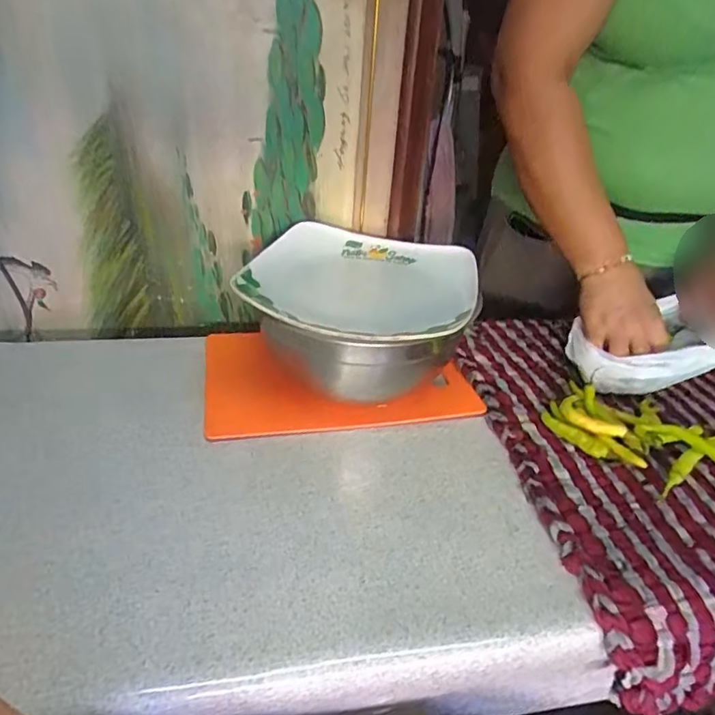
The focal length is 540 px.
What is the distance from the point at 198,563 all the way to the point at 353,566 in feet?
0.366

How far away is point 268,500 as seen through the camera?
17.32 inches

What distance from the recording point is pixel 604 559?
39.9cm

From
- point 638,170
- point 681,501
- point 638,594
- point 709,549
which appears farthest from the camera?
point 638,170

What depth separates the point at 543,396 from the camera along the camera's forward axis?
569mm

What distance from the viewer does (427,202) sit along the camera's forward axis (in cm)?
80.3

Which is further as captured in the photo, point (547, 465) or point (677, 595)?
point (547, 465)

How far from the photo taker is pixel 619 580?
1.253 ft

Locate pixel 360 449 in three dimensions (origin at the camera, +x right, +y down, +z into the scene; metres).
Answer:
(0.003, 0.086, 0.498)

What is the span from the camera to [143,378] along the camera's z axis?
0.579 m

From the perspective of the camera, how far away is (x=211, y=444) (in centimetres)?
49.2

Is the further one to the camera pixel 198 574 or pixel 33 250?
pixel 33 250

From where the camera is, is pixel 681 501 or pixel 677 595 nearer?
pixel 677 595

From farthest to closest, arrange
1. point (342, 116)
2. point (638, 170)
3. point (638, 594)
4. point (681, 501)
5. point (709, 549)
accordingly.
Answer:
point (638, 170) → point (342, 116) → point (681, 501) → point (709, 549) → point (638, 594)

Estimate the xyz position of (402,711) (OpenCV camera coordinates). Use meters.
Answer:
(0.031, 0.242, 0.367)

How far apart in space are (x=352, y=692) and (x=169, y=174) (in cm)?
52.4

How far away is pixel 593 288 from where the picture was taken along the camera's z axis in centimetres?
58.3

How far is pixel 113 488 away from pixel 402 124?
46.7cm

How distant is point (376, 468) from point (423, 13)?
0.447 metres

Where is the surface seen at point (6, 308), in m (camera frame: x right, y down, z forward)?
(-0.400, -0.056, 0.613)

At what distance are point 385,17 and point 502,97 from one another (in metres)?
0.166

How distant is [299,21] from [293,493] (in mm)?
451

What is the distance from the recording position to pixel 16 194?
1.846 feet
